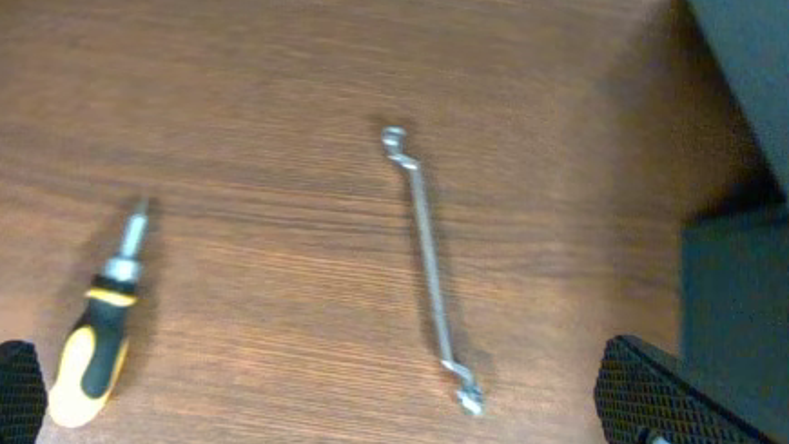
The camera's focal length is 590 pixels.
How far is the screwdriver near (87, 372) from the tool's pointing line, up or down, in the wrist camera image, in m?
Down: 0.151 m
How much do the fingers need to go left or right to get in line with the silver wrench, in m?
Right: 0.079 m
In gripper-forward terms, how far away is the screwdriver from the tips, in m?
0.146 m
